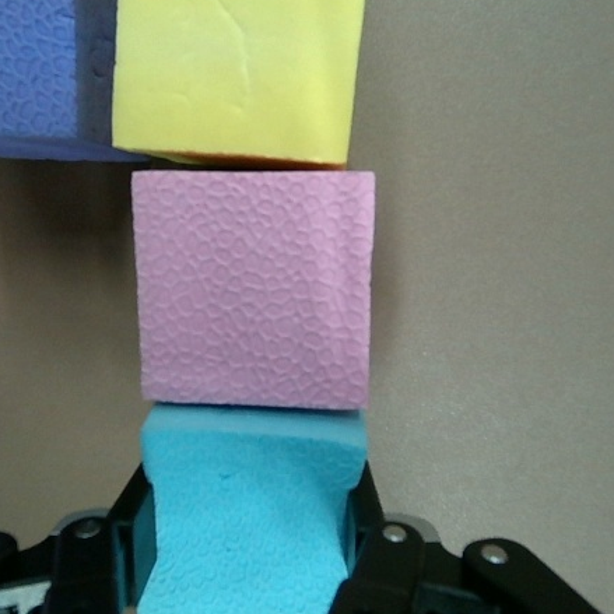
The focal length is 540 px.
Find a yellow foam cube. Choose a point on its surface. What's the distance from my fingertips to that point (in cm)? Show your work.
Where the fingertips would meet: pixel (255, 503), depth ≈ 16.4 cm
Yellow foam cube: pixel (239, 46), depth ≈ 12.8 cm
Forward = object depth − fingertip depth = 12.8 − 16.4 = -3.6 cm
Right of the fingertips ≈ -0.1 cm
Down from the fingertips ≈ -12.2 cm
Total distance = √(forward² + right² + down²) = √((-3.6)² + (-0.1)² + (-12.2)²) = 12.7 cm
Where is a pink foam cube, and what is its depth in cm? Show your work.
Position in the image: (252, 260)
Opposite edges: (252, 404), (254, 172)
Apparent size = √((254 − 252)² + (404 − 172)²) = 232 px
Real size ≈ 5.7 cm
Distance from the camera = focal length × real size ÷ apparent size = 540 × 5.7 ÷ 232 = 13.3 cm
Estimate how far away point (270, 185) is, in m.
0.13
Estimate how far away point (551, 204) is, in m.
0.18
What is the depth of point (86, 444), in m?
0.21
